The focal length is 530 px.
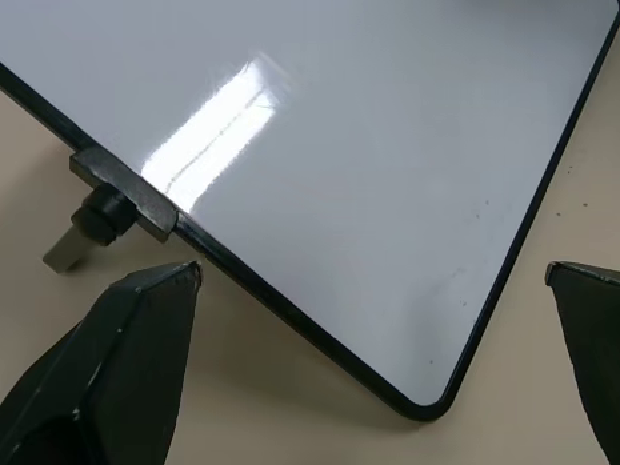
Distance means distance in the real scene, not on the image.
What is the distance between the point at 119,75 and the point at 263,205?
0.054 m

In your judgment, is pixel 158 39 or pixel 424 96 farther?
pixel 424 96

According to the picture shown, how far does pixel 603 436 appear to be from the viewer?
0.269 ft

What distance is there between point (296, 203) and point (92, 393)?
0.105m

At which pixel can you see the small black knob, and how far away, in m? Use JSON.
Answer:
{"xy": [104, 209], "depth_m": 0.133}

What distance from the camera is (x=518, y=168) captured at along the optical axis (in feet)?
0.667

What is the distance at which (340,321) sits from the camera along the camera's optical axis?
6.11 inches

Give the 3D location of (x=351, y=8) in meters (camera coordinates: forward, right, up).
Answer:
(0.194, 0.015, 0.083)

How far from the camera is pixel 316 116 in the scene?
17.4 cm

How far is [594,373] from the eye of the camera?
8.6 centimetres

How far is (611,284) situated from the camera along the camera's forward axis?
8.1 cm

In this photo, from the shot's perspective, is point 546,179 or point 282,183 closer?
point 282,183

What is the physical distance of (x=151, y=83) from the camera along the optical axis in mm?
153

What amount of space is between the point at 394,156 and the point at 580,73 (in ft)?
0.404

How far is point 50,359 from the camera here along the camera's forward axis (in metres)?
0.067

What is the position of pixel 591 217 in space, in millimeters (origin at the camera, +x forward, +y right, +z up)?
(203, 112, 6)

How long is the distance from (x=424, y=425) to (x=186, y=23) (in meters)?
0.146

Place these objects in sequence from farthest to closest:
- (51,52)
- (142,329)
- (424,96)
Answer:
(424,96) > (51,52) > (142,329)
